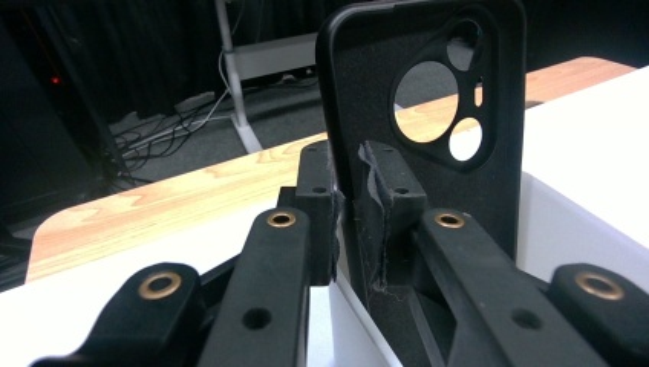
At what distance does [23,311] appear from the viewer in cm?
21.1

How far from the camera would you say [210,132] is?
1711mm

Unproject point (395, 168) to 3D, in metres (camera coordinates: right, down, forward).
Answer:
(0.020, -0.004, 0.091)

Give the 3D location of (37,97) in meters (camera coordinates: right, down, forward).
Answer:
(-0.855, -0.259, 0.983)

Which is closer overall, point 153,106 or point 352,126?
point 352,126

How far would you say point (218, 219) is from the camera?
26.3 cm

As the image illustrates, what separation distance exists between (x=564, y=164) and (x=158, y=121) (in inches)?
75.35

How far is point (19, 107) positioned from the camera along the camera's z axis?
0.97m

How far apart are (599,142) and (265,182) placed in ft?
1.10

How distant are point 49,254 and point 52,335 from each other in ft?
0.28

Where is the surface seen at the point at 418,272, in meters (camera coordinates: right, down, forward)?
(0.023, 0.022, 0.080)

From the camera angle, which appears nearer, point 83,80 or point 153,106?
point 83,80

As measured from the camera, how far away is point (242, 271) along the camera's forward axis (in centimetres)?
6.1

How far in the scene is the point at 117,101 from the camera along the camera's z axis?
168.8cm

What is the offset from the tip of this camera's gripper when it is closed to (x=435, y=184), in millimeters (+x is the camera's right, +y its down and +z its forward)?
(33, -2, 16)

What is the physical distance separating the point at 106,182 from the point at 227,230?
4.237 feet

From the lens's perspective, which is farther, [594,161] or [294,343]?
[594,161]

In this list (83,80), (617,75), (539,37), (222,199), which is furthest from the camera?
(539,37)

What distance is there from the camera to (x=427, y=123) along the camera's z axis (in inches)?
15.81

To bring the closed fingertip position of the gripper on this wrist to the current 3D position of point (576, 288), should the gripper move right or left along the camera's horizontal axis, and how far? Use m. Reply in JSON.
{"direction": "right", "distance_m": 0.035}

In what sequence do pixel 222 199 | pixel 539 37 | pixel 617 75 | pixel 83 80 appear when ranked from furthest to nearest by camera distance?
pixel 539 37, pixel 83 80, pixel 617 75, pixel 222 199

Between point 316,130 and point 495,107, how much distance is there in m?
1.54

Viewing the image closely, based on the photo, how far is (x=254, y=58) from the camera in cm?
157.1

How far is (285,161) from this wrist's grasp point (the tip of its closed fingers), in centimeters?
24.3

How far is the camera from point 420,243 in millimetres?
77

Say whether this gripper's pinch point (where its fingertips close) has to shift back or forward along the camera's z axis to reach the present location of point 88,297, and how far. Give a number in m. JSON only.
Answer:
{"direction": "forward", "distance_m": 0.109}

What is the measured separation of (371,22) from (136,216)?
0.27m
